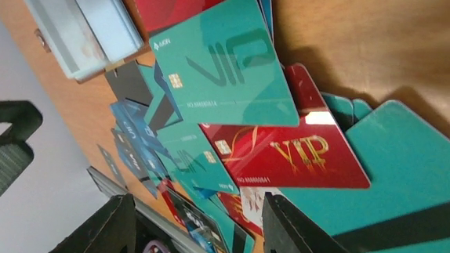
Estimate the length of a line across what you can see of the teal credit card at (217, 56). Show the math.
Actual span ~ 5.3 cm
Opposite edges: (200, 14), (246, 124)
Span in the image = sqrt((246 - 200)**2 + (124 - 14)**2) = 119 px
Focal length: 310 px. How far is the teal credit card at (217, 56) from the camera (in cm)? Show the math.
Depth = focal length * actual span / span in the image = 310 * 5.3 / 119 = 13.8 cm
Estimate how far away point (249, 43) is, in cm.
11.7
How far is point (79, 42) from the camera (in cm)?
24.7
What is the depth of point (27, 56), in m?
0.59
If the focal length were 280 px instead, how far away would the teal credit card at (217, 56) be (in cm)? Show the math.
Depth = focal length * actual span / span in the image = 280 * 5.3 / 119 = 12.5 cm
